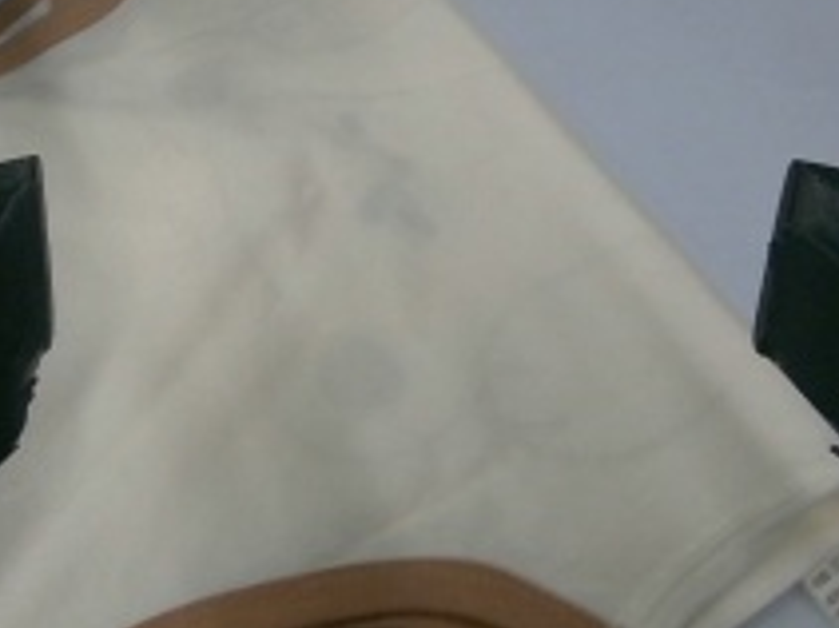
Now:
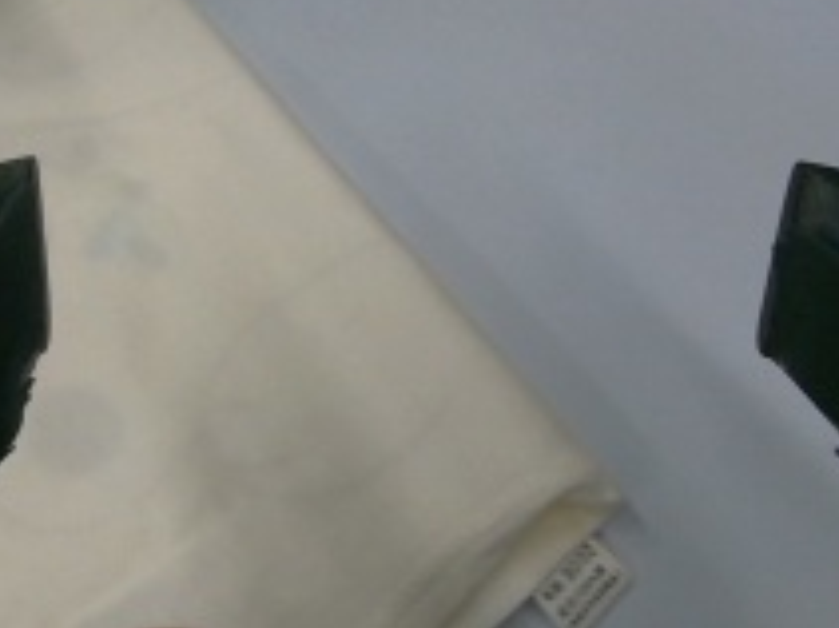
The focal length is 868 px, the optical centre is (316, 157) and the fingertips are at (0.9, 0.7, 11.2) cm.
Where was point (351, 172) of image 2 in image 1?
[610, 170]
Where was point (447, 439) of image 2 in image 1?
[718, 424]
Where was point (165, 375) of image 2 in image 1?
[441, 334]
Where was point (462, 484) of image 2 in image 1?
[733, 468]
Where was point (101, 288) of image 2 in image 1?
[376, 249]
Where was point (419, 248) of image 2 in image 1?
[681, 246]
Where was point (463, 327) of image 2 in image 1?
[729, 324]
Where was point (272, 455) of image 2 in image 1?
[551, 417]
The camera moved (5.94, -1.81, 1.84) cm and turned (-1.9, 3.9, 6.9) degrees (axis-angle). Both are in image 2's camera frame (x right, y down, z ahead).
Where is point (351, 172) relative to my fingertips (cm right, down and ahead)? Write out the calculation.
Same point in image 1: (610, 170)
Lens distortion: small
With the camera's turn undone = (610, 170) rotated by (1.9, -3.9, -6.9) degrees = (544, 110)
Parallax in x = 544 - 351 = 193 px
Pixels from centre = 544 - 316 = 228 px
Depth = (focal length * move right - pixels from centre * move ahead) / parallax = (868 * 5.94 - 228 * 1.84) / 193 = (5155.92 - 419.52) / 193 = 4736.4 / 193 = 24.5 cm
Right of the camera = (x - centre x) * depth / focal length = (351 - 316) * 24.5 / 868 = 1.0 cm
Down from the camera = (y - centre y) * depth / focal length = (172 - 157) * 24.5 / 868 = 0.4 cm
From the fingertips = (right, down, depth) - fingertips = (1.0, 0.4, 24.5) - (0.9, 0.7, 11.2) = (0.1, -0.3, 13.3) cm
Is that point where the fingertips would close? no
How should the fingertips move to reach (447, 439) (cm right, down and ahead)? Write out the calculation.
Same point in image 1: (718, 424)
Lens distortion: small
With the camera's turn undone = (718, 424) rotated by (1.9, -3.9, -6.9) degrees = (671, 341)
Parallax in x = 671 - 447 = 224 px
Pixels from centre = 671 - 316 = 355 px
Depth = (focal length * move right - pixels from centre * move ahead) / parallax = (868 * 5.94 - 355 * 1.84) / 224 = (5155.92 - 653.2) / 224 = 4502.72 / 224 = 20.1 cm
Right of the camera = (x - centre x) * depth / focal length = (447 - 316) * 20.1 / 868 = 3.0 cm
Down from the camera = (y - centre y) * depth / focal length = (439 - 157) * 20.1 / 868 = 6.5 cm
From the fingertips = (right, down, depth) - fingertips = (3.0, 6.5, 20.1) - (0.9, 0.7, 11.2) = (2.1, 5.8, 8.9) cm
Is that point where the fingertips would close? no
